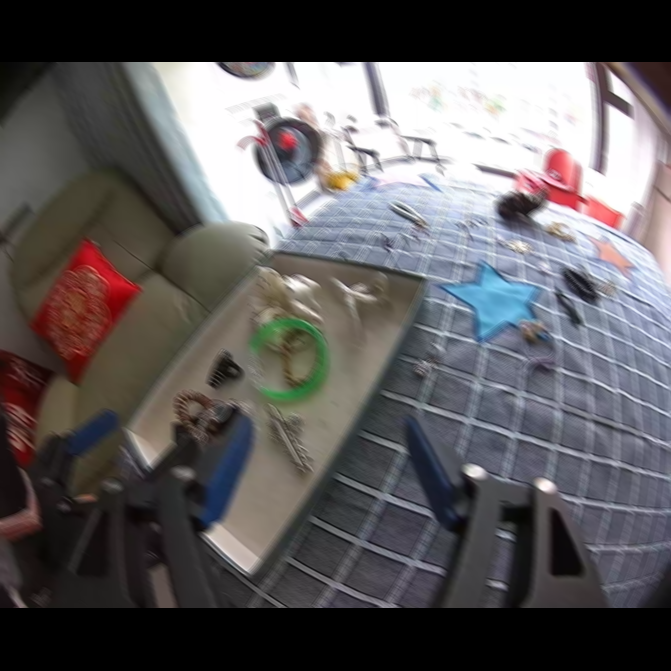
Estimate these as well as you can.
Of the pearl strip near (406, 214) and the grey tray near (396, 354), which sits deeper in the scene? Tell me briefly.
It would be the pearl strip.

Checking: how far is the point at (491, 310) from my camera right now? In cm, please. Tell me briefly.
Somewhere near 24.9 cm.

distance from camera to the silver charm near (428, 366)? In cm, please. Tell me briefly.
Depth: 22.4 cm.

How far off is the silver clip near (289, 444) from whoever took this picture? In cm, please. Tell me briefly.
The camera is 19.7 cm from the silver clip near (289, 444).

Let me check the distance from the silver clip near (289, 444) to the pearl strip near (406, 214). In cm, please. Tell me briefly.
~38.0 cm

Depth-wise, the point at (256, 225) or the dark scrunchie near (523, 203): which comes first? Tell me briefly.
Closer: the dark scrunchie near (523, 203)

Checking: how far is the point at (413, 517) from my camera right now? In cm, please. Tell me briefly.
Roughly 15.1 cm from the viewpoint.

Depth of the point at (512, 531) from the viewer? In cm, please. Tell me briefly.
I'd estimate 12.2 cm.

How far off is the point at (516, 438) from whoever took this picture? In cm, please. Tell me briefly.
Its depth is about 16.7 cm.

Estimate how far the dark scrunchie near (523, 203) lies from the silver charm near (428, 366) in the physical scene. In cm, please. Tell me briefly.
Best guess: 36.0 cm.

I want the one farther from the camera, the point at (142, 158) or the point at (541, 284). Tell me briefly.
Probably the point at (142, 158).

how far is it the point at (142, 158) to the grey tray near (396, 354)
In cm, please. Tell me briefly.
That's roughly 110.2 cm.

